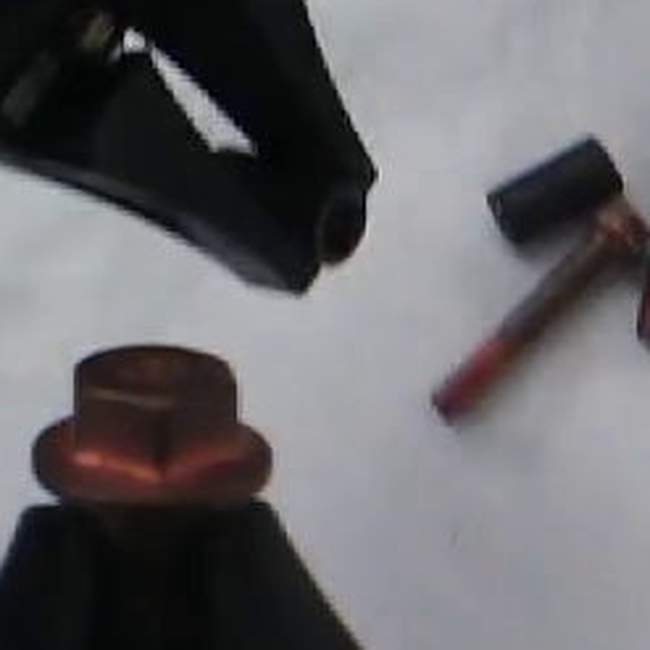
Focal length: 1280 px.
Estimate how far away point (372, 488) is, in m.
0.36
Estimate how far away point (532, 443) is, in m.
0.34
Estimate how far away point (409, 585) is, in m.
0.34
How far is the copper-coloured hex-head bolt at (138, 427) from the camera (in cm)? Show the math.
True size ≈ 1.7 cm
Opposite edges: (51, 427), (248, 427)
Size in the image = 248 - 51 = 197 px
Distance = focal length × true size / size in the image = 1280 × 1.7 / 197 = 11.0 cm
